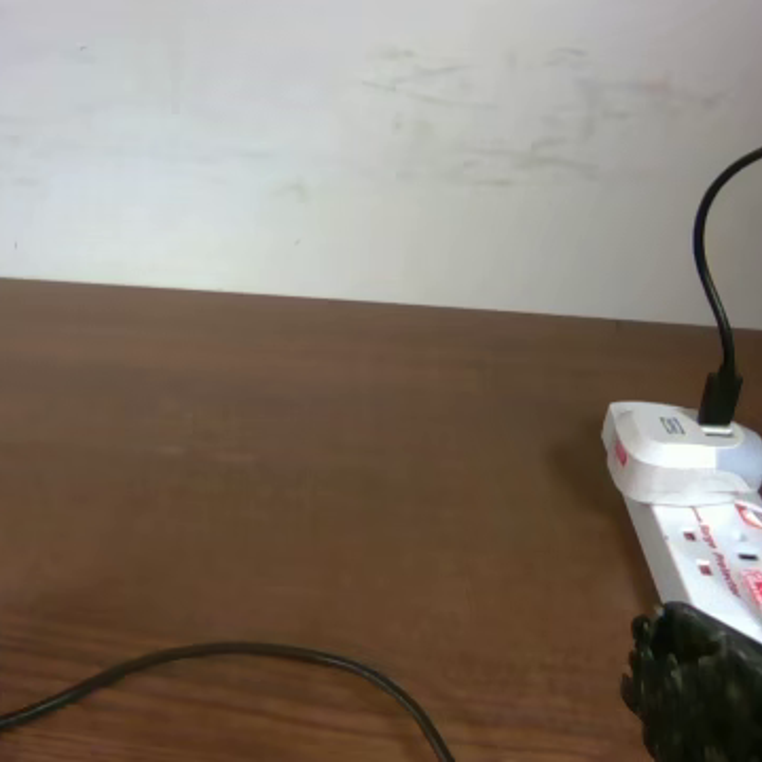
Question: Need to know: does aligning with the white adapter at (688, 468) require a leftward move of the jaws? (Y/N)
Answer: N

